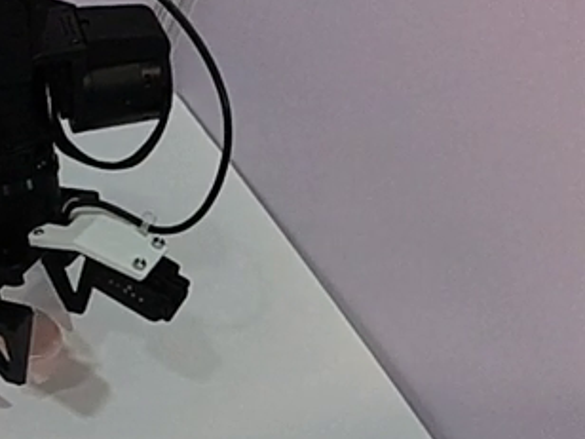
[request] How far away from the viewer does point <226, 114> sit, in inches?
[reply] 23.5 inches
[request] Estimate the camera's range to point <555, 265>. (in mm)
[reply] 491 millimetres
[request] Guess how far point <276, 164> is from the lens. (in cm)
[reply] 69.5 centimetres
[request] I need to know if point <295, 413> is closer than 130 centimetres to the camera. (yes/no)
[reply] yes
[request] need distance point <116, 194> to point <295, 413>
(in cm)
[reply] 27.0 centimetres
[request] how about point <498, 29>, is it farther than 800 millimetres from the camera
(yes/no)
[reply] no
